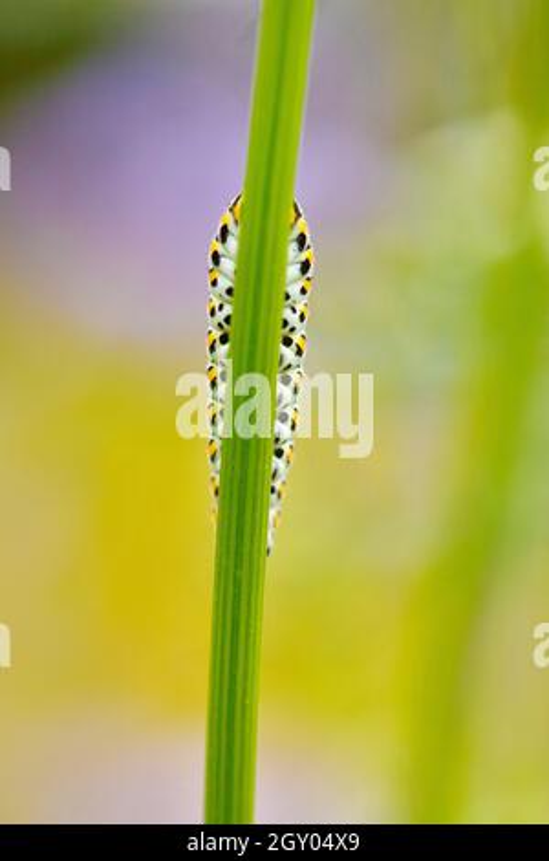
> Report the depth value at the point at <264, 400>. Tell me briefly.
Maybe 138 millimeters.
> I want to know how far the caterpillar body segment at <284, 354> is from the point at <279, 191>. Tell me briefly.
Around 19 millimeters.
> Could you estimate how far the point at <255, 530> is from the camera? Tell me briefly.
Maybe 141 millimeters.
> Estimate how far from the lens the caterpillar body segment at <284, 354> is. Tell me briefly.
Somewhere near 150 millimeters.
